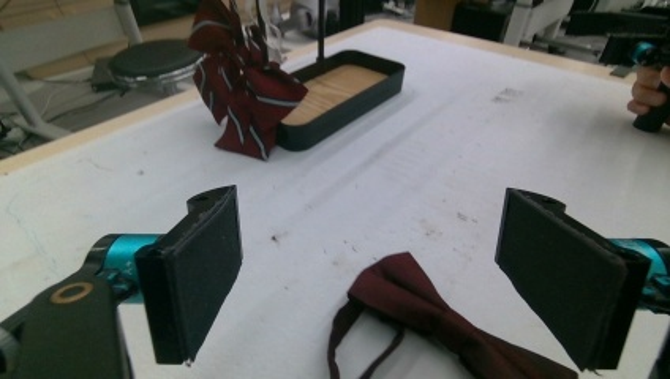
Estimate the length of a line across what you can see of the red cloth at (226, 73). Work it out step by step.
Actual size ≈ 12.2 cm
Endpoints: (193, 29), (275, 136)
Size in the image = √((275 − 193)² + (136 − 29)²) = 135 px
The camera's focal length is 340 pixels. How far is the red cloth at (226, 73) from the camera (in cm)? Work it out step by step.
Distance from the camera = focal length × actual size ÷ size in the image = 340 × 12.2 ÷ 135 = 30.7 cm
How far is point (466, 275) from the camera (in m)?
0.23
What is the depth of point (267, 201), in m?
0.28
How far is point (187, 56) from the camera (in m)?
1.13
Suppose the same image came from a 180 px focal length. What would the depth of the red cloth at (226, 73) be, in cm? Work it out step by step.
Distance from the camera = focal length × actual size ÷ size in the image = 180 × 12.2 ÷ 135 = 16.3 cm
